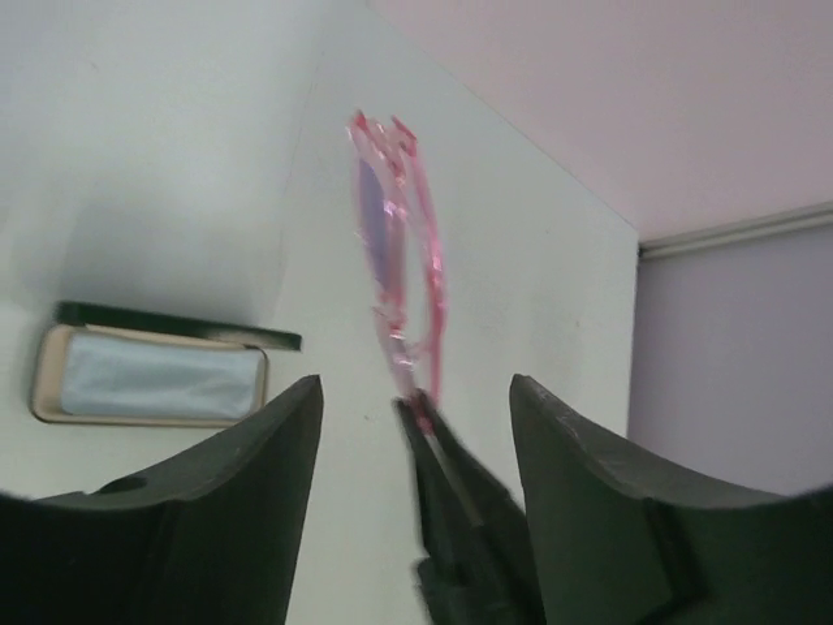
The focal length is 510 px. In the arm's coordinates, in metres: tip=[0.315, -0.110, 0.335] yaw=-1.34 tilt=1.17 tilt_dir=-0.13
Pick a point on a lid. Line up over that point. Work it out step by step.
Lid: at (73, 313)
Going straight down, the gripper lands at: (154, 392)
Offset right in the picture ≈ -0.064 m
Offset up in the picture ≈ 0.046 m
Picture right, in the arm's axes = (cos(yaw), sin(yaw)) = (cos(-1.34), sin(-1.34)) = (0.229, -0.973)
Picture up, in the arm's axes = (-sin(yaw), cos(yaw)) = (0.973, 0.229)
Move = offset right × picture right + offset up × picture up = -0.064 × (0.229, -0.973) + 0.046 × (0.973, 0.229) = (0.030, 0.073) m
Goal = tip + move = (0.315, -0.110) + (0.030, 0.073) = (0.345, -0.037) m
Distance to move = √(0.030² + 0.073²) = 0.079 m
Already lined up (within 0.02 m)? 0.079 ≥ 0.02, so no
